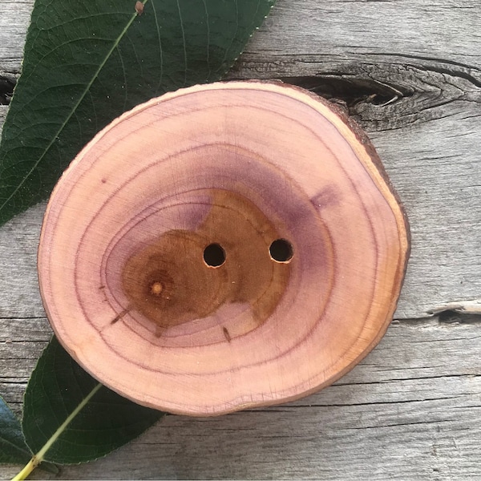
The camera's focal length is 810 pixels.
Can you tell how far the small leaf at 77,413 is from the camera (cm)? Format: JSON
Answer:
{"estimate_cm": 11.0}
